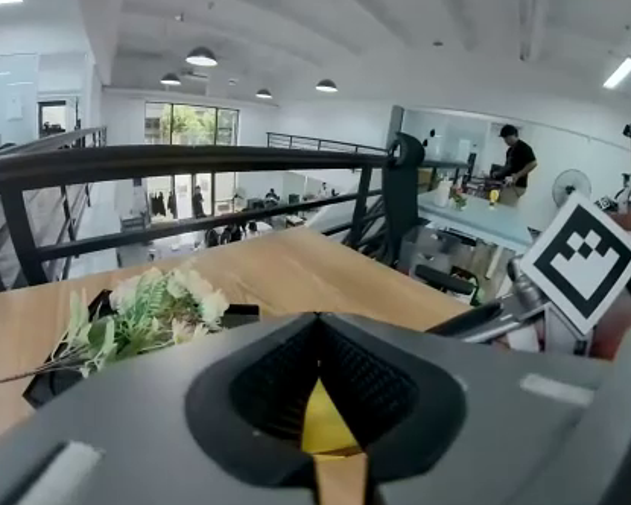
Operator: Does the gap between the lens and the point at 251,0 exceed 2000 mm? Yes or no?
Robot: Yes.
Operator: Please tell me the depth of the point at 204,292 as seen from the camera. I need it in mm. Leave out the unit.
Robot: 252
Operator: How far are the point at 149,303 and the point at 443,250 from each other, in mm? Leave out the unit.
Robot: 1263
